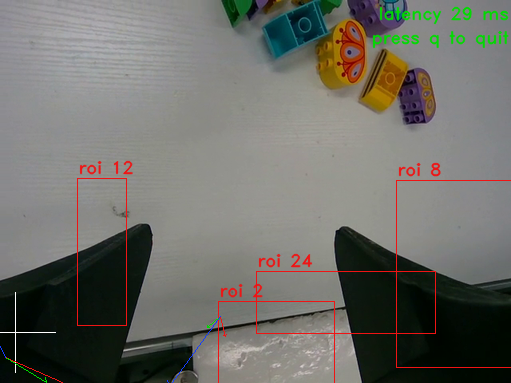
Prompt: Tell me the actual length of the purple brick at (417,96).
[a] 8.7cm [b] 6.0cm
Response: b

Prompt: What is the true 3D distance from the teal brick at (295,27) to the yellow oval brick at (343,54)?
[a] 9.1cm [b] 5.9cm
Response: b

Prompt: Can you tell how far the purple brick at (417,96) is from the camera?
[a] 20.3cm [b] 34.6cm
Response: b

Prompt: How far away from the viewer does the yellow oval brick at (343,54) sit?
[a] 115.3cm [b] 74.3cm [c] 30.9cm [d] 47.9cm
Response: c

